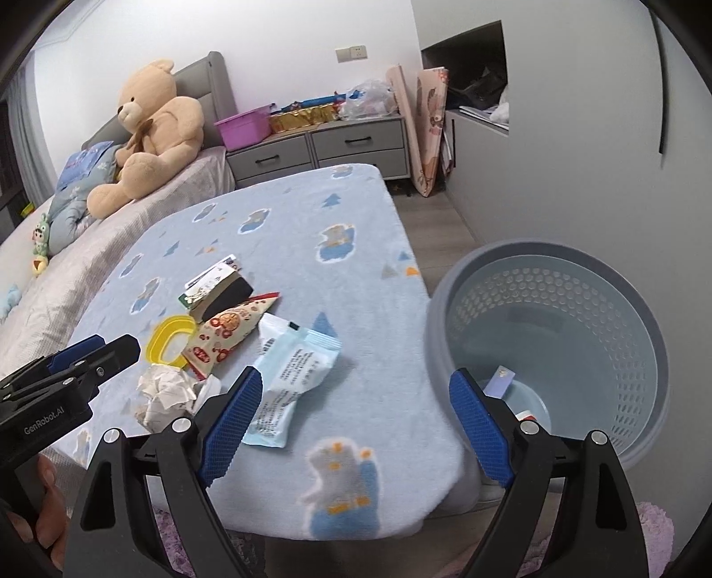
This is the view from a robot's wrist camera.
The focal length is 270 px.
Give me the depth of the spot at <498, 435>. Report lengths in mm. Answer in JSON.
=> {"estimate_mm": 68}
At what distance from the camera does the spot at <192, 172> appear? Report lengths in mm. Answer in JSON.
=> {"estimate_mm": 952}
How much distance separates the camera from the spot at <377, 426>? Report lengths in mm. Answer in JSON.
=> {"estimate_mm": 184}
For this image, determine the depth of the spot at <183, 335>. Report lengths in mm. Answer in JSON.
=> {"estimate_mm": 284}
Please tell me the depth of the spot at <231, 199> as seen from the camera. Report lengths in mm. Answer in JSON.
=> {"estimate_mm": 601}
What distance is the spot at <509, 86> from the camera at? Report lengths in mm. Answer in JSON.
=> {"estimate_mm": 477}
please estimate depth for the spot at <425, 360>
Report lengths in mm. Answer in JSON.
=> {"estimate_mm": 212}
